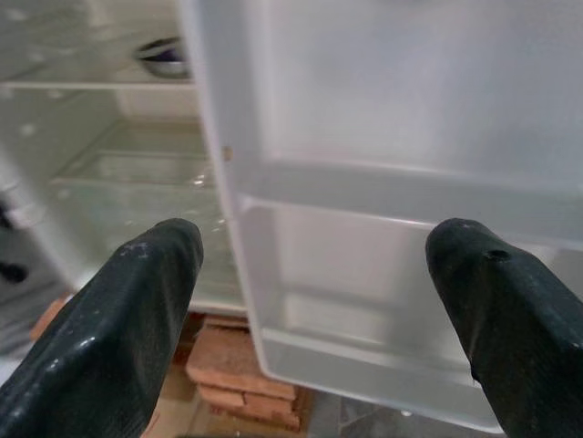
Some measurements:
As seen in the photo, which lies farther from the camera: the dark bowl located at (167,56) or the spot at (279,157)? The dark bowl located at (167,56)
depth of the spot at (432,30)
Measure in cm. 25.0 cm
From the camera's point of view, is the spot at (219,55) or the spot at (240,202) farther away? The spot at (240,202)
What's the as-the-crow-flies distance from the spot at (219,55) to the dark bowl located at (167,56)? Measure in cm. 29.9 cm
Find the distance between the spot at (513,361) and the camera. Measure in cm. 6.7 cm
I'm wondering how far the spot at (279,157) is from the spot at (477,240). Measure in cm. 29.2 cm
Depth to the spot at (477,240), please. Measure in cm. 8.3 cm
